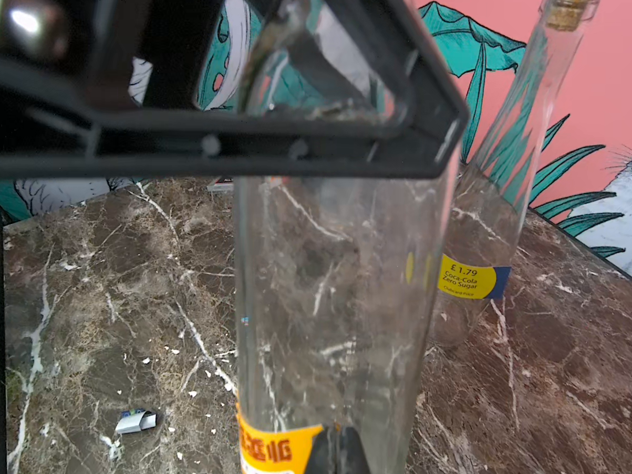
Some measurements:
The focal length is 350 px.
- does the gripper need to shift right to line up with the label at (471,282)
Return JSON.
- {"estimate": true}
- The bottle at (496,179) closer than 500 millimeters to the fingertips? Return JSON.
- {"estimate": true}
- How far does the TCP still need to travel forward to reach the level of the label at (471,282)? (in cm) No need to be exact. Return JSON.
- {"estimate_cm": 21}
